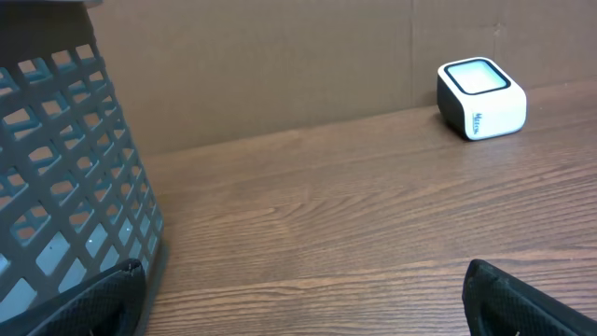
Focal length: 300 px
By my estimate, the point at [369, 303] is 26.3 centimeters from the camera.
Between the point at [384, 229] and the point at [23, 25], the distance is 34.1 centimeters.
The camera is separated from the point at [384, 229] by 33.6 centimeters.
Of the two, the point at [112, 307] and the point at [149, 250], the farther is the point at [149, 250].
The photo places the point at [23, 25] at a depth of 18.5 centimeters.
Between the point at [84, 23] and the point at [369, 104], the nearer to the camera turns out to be the point at [84, 23].
